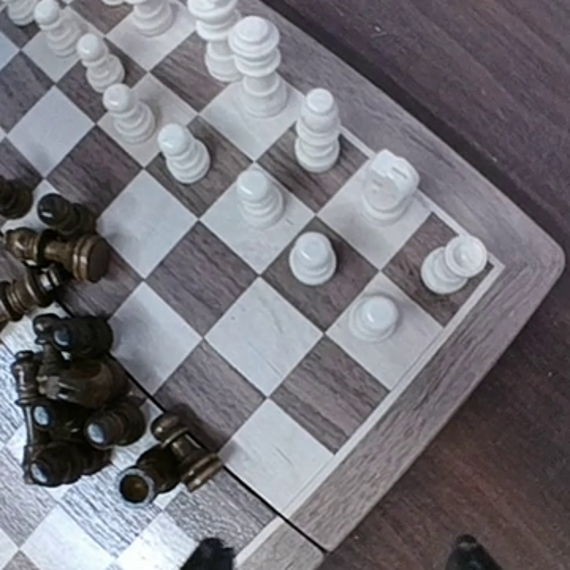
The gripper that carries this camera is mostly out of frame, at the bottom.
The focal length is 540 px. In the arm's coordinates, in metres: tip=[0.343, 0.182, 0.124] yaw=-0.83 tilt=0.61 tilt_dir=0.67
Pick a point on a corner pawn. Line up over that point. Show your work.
Corner pawn: at (453, 263)
Going straight down, the gripper lands at: (324, 479)
Offset right in the image ≈ 0.039 m
Offset up in the image ≈ 0.070 m
Image right, in the arm's axes = (cos(yaw), sin(yaw)) = (cos(-0.83), sin(-0.83)) = (0.675, -0.738)
Image up, in the arm's axes = (-sin(yaw), cos(yaw)) = (0.738, 0.675)
Move = offset right × image right + offset up × image up = 0.039 × (0.675, -0.738) + 0.070 × (0.738, 0.675) = (0.078, 0.018) m
New position = tip + move = (0.343, 0.182) + (0.078, 0.018) = (0.421, 0.200) m
Distance to move = √(0.078² + 0.018²) = 0.080 m
Lined up already (within 0.02 m)? 0.080 ≥ 0.02, so no
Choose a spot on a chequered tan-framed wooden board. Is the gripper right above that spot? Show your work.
Chequered tan-framed wooden board: at (315, 417)
Going straight down, the gripper lands at: (324, 479)
Offset right in the image ≈ -0.002 m
Offset up in the image ≈ 0.023 m
Image right, in the arm's axes = (cos(yaw), sin(yaw)) = (cos(-0.83), sin(-0.83)) = (0.675, -0.738)
Image up, in the arm's axes = (-sin(yaw), cos(yaw)) = (0.738, 0.675)
Move = offset right × image right + offset up × image up = -0.002 × (0.675, -0.738) + 0.023 × (0.738, 0.675) = (0.016, 0.017) m
New position = tip + move = (0.343, 0.182) + (0.016, 0.017) = (0.359, 0.199) m
Distance to move = √(0.016² + 0.017²) = 0.023 m
Lined up (within 0.02 m)? 0.023 ≥ 0.02, so no
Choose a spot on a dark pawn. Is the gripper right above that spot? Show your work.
Dark pawn: at (10, 198)
Going straight down, the gripper lands at: (324, 479)
Offset right in the image ≈ -0.117 m
Offset up in the image ≈ 0.099 m
Image right, in the arm's axes = (cos(yaw), sin(yaw)) = (cos(-0.83), sin(-0.83)) = (0.675, -0.738)
Image up, in the arm's axes = (-sin(yaw), cos(yaw)) = (0.738, 0.675)
Move = offset right × image right + offset up × image up = -0.117 × (0.675, -0.738) + 0.099 × (0.738, 0.675) = (-0.006, 0.153) m
New position = tip + move = (0.343, 0.182) + (-0.006, 0.153) = (0.337, 0.335) m
Distance to move = √((-0.006)² + 0.153²) = 0.153 m
Lined up (within 0.02 m)? 0.153 ≥ 0.02, so no
